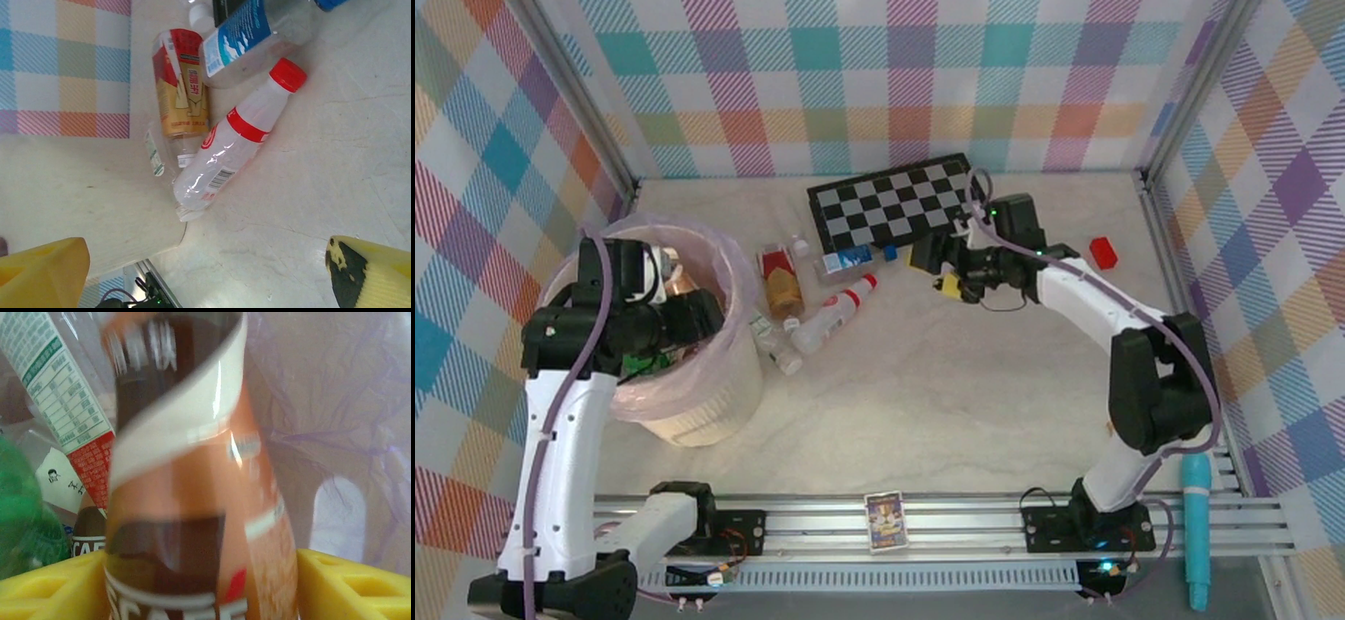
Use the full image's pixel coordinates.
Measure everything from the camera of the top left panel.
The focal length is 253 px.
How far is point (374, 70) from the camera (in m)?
0.183
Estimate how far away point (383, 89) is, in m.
0.179
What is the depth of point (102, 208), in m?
0.345
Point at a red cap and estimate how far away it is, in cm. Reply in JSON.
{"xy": [288, 75], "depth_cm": 21.6}
